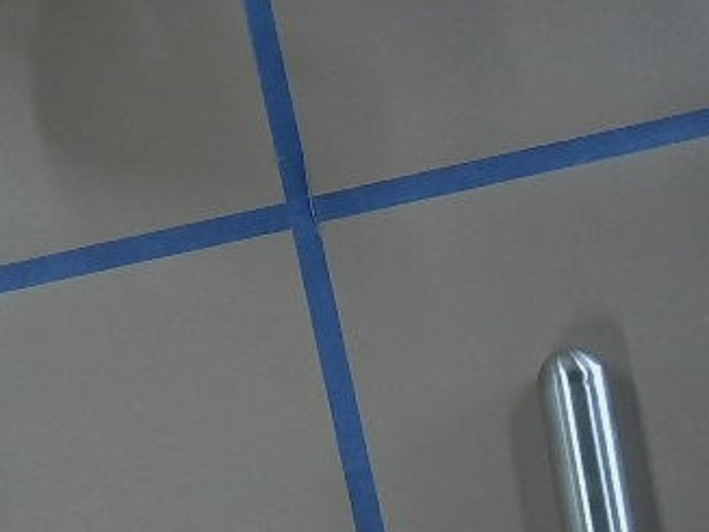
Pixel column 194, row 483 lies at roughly 36.1cm from the camera.
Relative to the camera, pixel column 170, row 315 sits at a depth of 37.0cm.
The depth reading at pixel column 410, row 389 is 36.0cm.
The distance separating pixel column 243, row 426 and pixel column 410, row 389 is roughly 6.2cm.
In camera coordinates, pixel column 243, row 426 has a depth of 36.3cm.
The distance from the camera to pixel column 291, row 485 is 35.8cm.
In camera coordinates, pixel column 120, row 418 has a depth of 36.7cm.
